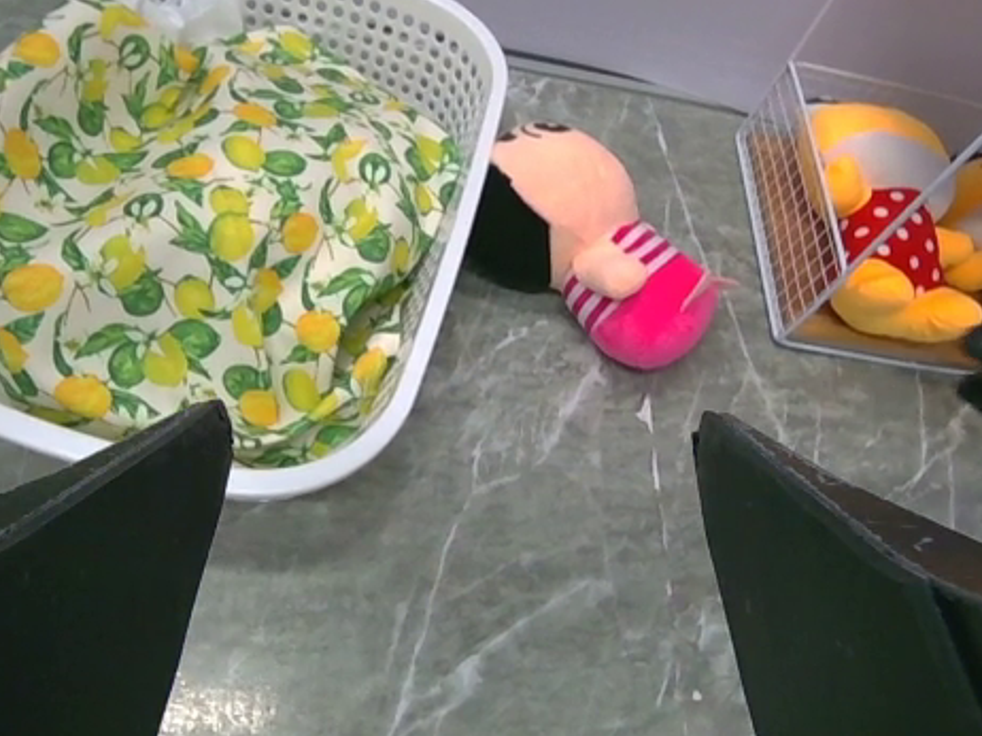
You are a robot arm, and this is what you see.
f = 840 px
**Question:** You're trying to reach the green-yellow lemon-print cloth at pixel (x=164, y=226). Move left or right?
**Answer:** The answer is left.

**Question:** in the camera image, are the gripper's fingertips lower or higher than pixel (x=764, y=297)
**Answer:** In the camera image, the gripper's fingertips appear lower than pixel (x=764, y=297).

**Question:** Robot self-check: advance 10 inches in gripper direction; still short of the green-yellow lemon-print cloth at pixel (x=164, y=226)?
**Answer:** Nope

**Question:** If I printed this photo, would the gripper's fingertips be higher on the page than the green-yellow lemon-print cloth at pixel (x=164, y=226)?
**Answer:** Nope.

